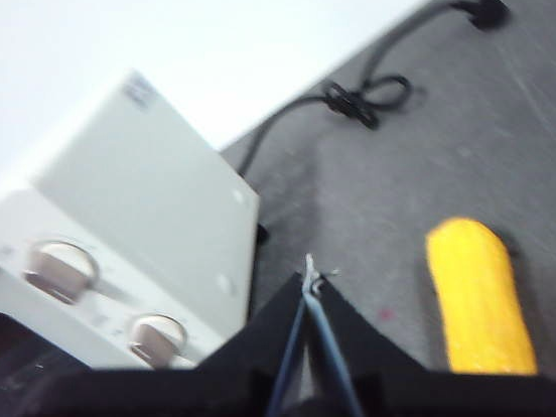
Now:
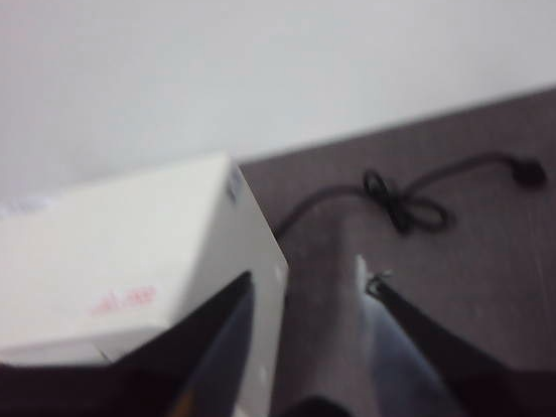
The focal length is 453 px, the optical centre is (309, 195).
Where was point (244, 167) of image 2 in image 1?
[224, 153]
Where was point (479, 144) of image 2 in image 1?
[439, 24]
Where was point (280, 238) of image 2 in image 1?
[258, 188]
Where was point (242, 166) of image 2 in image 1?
[222, 153]
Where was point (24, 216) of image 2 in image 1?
out of view
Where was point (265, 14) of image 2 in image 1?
out of view
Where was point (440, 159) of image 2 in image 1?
[403, 55]
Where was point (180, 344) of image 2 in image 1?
on the gripper
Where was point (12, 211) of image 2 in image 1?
out of view
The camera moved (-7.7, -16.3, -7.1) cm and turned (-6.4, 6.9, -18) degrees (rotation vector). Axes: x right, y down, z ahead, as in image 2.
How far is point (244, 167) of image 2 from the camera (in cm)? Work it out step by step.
In image 1: (224, 153)
Lens distortion: small
With the camera's turn undone = (224, 153) rotated by (6.4, -6.9, 18) degrees = (191, 66)
Disparity in y = 66 - 167 = -101 px
Pixels from centre = 66 - 195 = -129 px
Depth = (focal length * move down - pixels from centre * move ahead) / disparity = (453 * (-16.3) - (-129) * (-7.1)) / (-101) = (-7383.9 - 915.9) / (-101) = -8299.8 / (-101) = 82.2 cm
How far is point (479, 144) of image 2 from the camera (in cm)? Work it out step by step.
In image 1: (439, 24)
Lens distortion: small
With the camera's turn undone = (439, 24) rotated by (6.4, -6.9, 18) degrees = (441, 13)
Disparity in y = 13 - 144 = -131 px
Pixels from centre = 13 - 195 = -182 px
Depth = (focal length * move down - pixels from centre * move ahead) / disparity = (453 * (-16.3) - (-182) * (-7.1)) / (-131) = (-7383.9 - 1292.2) / (-131) = -8676.1 / (-131) = 66.2 cm
